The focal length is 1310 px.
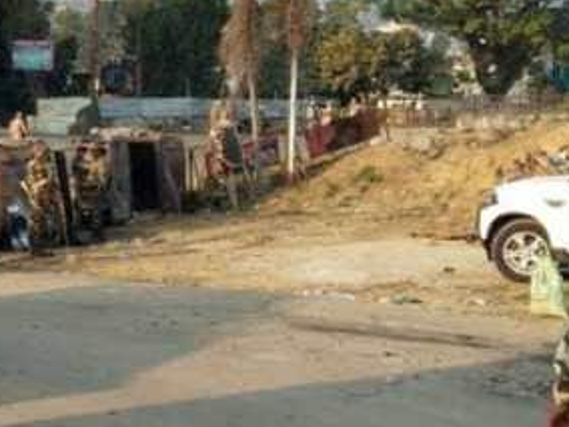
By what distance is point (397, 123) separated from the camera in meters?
38.0

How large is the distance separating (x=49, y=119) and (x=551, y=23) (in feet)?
72.1

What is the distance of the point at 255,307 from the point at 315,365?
3.76 m

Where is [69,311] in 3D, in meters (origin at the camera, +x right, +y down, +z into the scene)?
(-2.28, 1.04, 13.78)

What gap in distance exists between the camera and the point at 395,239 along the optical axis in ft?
69.2

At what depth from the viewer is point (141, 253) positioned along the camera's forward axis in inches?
793

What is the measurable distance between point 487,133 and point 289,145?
468 centimetres

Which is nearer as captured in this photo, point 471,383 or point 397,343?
point 471,383

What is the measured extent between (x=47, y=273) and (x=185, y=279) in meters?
2.13

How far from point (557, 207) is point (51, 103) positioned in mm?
47621

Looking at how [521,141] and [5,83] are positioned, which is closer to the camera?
[521,141]

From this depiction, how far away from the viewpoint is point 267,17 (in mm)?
32746

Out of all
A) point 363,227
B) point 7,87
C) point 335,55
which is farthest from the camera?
point 7,87

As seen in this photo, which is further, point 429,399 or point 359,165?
point 359,165

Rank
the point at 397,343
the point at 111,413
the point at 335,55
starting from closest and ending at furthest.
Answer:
the point at 111,413 < the point at 397,343 < the point at 335,55

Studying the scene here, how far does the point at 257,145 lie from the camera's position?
29258 millimetres

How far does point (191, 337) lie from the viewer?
1187cm

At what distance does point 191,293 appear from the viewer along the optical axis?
15511 mm

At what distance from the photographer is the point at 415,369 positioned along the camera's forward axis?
1025cm

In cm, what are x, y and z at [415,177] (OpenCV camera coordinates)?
(278, -78, 2830)

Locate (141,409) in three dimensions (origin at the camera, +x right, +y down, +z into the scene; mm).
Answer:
(-943, 1293, 8636)

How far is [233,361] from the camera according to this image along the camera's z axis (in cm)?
1054

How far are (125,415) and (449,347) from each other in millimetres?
3801
